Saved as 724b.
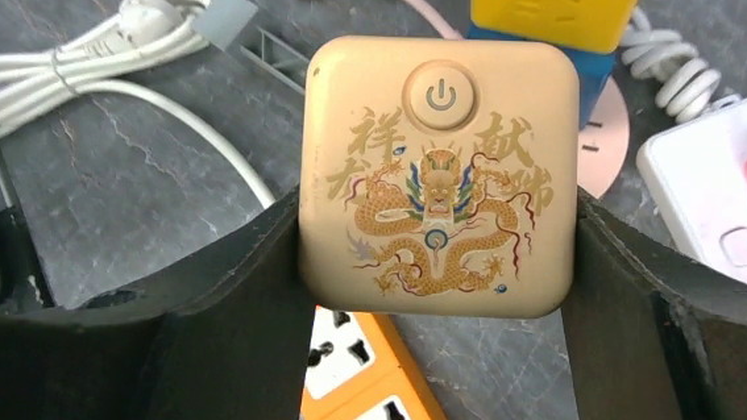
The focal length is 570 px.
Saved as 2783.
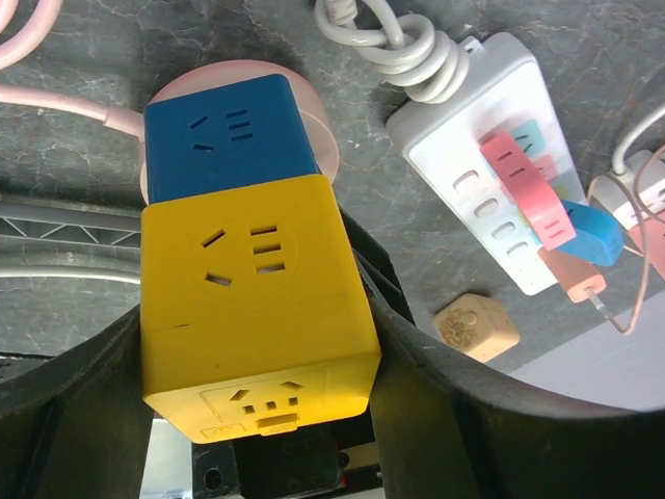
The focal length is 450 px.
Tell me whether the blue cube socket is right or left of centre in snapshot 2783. left
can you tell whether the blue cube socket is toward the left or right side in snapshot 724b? right
